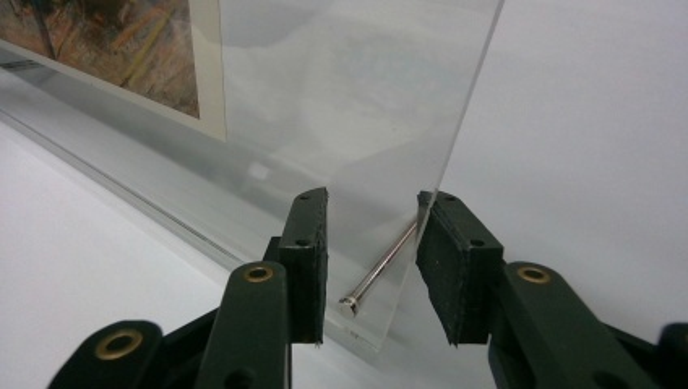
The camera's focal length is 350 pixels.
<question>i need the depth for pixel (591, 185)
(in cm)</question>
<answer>17.4 cm</answer>
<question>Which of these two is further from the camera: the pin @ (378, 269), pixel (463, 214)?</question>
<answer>the pin @ (378, 269)</answer>
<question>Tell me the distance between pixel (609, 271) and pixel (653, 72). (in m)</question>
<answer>0.152 m</answer>
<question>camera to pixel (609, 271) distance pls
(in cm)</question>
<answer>14.9 cm</answer>
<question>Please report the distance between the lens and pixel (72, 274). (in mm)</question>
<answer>164 mm</answer>
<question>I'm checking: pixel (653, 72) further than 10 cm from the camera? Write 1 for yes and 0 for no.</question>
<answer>1</answer>
